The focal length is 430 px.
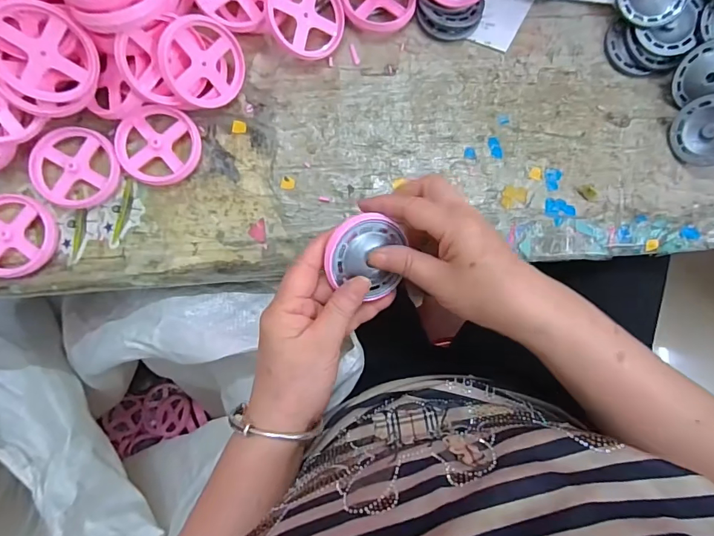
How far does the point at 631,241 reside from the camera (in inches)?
14.10

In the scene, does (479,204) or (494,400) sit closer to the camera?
(494,400)

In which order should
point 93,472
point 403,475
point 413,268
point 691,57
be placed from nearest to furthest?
point 403,475 < point 413,268 < point 691,57 < point 93,472

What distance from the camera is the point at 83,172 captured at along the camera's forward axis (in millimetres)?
380

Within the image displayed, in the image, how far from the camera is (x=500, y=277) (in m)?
0.264

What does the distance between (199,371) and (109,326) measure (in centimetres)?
21.9

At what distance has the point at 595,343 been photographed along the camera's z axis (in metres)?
0.259

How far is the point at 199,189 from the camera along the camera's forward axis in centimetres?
37.9

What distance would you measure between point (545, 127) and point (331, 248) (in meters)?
0.227

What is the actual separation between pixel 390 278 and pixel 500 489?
0.162 m

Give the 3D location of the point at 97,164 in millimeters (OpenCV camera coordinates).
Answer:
(-212, -85, 383)

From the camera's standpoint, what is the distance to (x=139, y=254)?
375 millimetres

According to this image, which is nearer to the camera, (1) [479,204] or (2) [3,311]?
(1) [479,204]

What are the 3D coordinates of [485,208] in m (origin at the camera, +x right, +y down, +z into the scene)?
(0.112, -0.052, 0.365)

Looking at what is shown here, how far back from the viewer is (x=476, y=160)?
0.367 m

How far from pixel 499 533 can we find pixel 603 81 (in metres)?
0.374

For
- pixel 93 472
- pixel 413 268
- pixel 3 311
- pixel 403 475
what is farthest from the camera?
pixel 3 311

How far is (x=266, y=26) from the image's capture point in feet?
1.196

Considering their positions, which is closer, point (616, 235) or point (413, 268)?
point (413, 268)

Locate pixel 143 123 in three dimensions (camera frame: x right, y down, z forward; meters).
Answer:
(-0.173, -0.119, 0.377)

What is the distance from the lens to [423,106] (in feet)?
1.230

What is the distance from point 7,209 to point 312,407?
299mm

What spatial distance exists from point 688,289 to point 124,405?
4.562ft
